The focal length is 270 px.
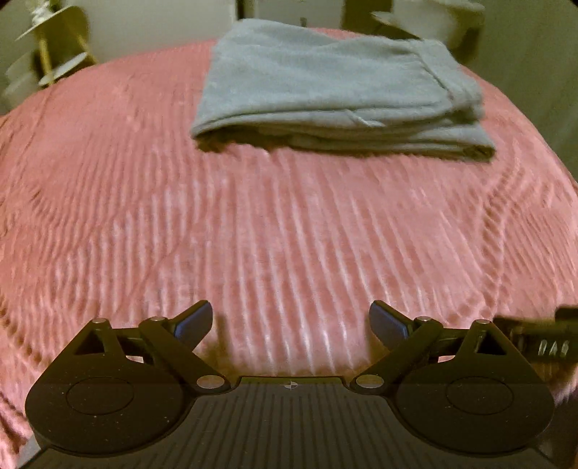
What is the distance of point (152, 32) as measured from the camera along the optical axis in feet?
3.976

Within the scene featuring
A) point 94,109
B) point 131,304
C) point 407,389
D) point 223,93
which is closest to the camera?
point 407,389

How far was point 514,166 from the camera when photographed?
278mm

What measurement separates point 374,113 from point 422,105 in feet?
0.205

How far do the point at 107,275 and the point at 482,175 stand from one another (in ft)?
1.313

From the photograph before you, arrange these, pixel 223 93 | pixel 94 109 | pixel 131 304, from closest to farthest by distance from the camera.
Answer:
pixel 131 304 → pixel 223 93 → pixel 94 109

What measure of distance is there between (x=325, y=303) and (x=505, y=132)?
1.453ft

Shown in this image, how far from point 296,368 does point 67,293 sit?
7.70 inches

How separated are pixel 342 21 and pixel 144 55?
1.170 m

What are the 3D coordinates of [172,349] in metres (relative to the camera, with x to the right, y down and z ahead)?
(-0.037, 0.034, 0.073)

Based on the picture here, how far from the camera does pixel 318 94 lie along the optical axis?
208 millimetres

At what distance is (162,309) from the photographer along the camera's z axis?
17.1 centimetres

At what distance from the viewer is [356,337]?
16.9 cm

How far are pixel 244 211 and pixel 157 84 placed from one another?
27.1 centimetres

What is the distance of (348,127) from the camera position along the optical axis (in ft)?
0.710

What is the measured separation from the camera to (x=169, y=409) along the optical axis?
47 mm

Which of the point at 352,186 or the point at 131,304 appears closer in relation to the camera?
the point at 131,304

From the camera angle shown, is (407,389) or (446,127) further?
(446,127)

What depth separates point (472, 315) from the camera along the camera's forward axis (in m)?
0.177

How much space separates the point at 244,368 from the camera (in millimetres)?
155

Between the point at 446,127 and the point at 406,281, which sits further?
the point at 446,127

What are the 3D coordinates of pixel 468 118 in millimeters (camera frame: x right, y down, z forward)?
(217, -147, 253)

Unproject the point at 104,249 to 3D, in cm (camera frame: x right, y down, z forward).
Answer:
(-15.9, 0.8, 19.2)
